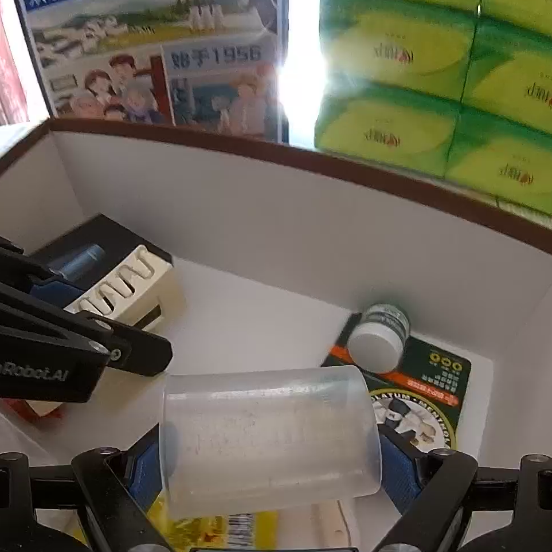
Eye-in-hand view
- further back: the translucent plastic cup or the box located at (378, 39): The box
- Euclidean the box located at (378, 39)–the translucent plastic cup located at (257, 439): 13 in
